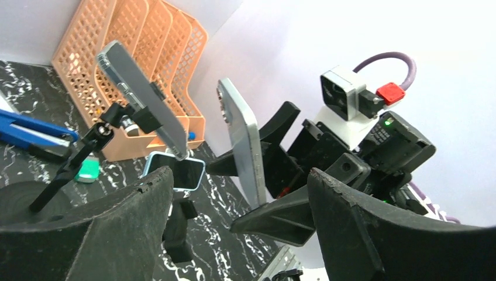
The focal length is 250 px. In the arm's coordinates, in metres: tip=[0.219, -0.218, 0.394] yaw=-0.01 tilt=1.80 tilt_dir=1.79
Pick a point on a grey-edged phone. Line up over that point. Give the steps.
Grey-edged phone: pixel (117, 64)
Going straight down, the gripper lands: below the image
Error right in the image: about -0.108 m
Error up in the image: about 0.144 m
Image right, in the arm's axes = (cos(yaw), sin(yaw)) = (cos(-0.01), sin(-0.01)) = (1.000, -0.010)
Image up, in the arm's axes = (-sin(yaw), cos(yaw)) = (0.010, 1.000)
Move = error right * image right + error up * image up = -0.108 * (1.000, -0.010) + 0.144 * (0.010, 1.000) = (-0.107, 0.145) m
Target = tip + move = (0.219, -0.218) + (-0.107, 0.145) = (0.112, -0.073) m
Distance to move = sqrt((-0.107)^2 + 0.145^2) = 0.180 m
Lined up to begin with (within 0.02 m)? 0.180 >= 0.02, so no
